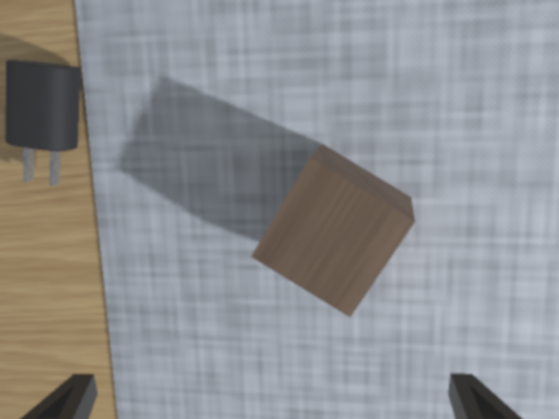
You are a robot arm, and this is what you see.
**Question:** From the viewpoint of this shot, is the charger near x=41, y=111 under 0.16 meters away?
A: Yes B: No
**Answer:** B: No

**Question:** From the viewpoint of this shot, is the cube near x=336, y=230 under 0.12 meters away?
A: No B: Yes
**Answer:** A: No

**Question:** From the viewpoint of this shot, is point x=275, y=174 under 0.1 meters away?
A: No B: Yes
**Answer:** A: No

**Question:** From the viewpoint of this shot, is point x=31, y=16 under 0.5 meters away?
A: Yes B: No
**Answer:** A: Yes

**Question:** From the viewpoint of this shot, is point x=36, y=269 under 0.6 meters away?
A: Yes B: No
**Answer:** A: Yes

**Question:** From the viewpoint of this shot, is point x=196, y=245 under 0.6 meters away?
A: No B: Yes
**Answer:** B: Yes

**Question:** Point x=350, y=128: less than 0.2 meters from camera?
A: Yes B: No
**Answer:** B: No

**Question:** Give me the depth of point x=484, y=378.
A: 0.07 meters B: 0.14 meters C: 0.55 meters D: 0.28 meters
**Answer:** D: 0.28 meters

